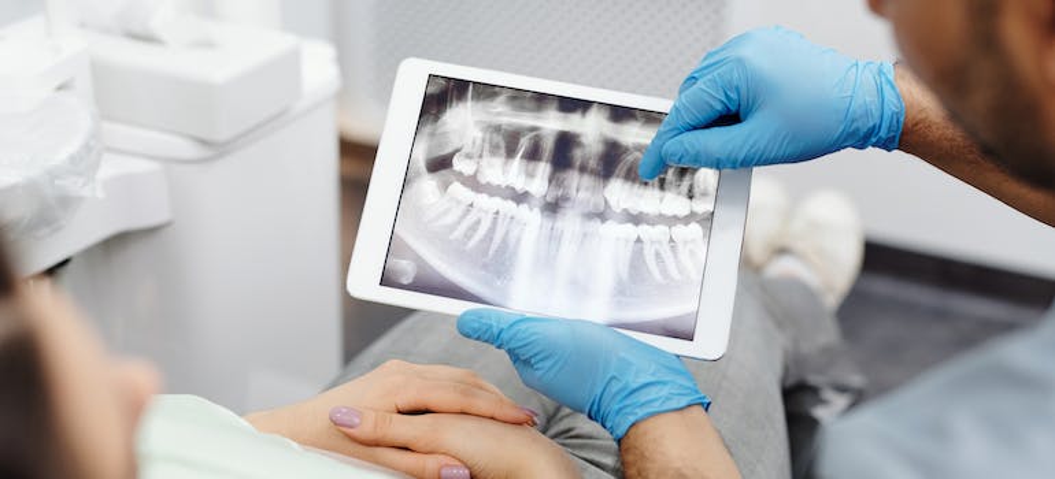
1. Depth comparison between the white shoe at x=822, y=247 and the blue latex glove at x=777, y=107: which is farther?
the white shoe
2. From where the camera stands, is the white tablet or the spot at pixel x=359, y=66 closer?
the white tablet
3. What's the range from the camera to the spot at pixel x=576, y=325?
111.1cm
